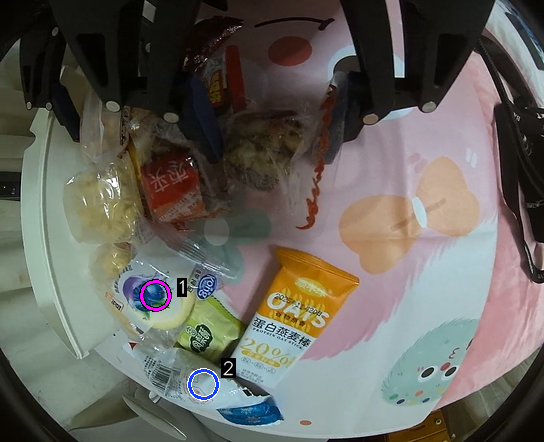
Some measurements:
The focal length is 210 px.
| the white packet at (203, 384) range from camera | 9.8 cm |
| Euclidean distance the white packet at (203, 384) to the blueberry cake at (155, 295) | 6.9 cm |
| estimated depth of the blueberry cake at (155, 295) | 10.8 cm |
